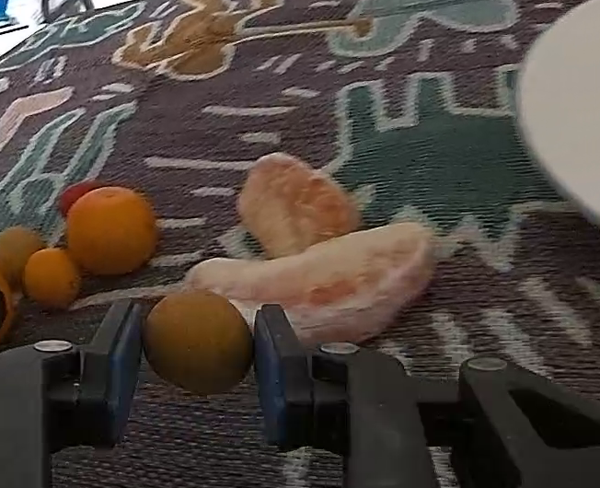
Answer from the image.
(1) Would you say the spot at pixel <233, 110> is behind the spot at pixel <141, 68>, depth-wise, from the camera's view? Answer yes or no.
Solution: No
(2) Would you say the spot at pixel <217, 333> is behind the spot at pixel <37, 188>, depth-wise, from the camera's view? Answer yes or no.
Solution: No
(3) Would you say the spot at pixel <316, 41> is behind the spot at pixel <265, 294>, depth-wise, from the camera's view? Answer yes or no.
Solution: Yes
(4) I want to know how far the spot at pixel <316, 41> is from the spot at pixel <37, 188>. I need it in inches.
Solution: ~7.2 in
